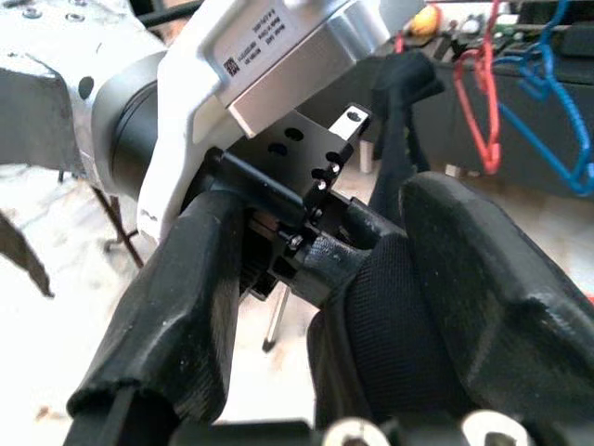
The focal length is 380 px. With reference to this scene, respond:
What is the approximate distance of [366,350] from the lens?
9.2cm

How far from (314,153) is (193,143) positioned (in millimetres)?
38

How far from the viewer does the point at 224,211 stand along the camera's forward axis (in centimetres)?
7.7

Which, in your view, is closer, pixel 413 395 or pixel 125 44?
pixel 413 395

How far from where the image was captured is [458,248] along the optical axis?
0.070 meters

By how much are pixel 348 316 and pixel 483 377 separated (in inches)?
1.51

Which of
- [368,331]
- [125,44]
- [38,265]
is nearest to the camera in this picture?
[368,331]

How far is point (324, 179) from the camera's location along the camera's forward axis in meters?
0.116

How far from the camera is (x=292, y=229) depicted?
4.20 inches

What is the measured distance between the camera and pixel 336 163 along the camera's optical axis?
0.401ft

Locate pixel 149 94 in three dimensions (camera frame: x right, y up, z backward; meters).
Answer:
(-0.049, 0.040, -0.128)

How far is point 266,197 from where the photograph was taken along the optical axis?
102 mm

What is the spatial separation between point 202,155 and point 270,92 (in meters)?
0.031

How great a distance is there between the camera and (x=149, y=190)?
0.109 m

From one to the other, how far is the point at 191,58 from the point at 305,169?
4.3 centimetres

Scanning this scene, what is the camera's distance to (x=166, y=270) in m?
0.061

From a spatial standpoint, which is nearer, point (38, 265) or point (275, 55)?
point (275, 55)

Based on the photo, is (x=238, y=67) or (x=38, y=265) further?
(x=38, y=265)

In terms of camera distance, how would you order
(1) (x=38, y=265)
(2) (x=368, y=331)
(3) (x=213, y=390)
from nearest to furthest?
(3) (x=213, y=390) < (2) (x=368, y=331) < (1) (x=38, y=265)

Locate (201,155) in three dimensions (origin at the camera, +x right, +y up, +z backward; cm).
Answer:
(-2.5, 1.6, -10.3)

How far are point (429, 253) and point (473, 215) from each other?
1.6 cm

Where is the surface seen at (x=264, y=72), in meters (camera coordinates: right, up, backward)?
(-0.006, 0.030, -0.080)
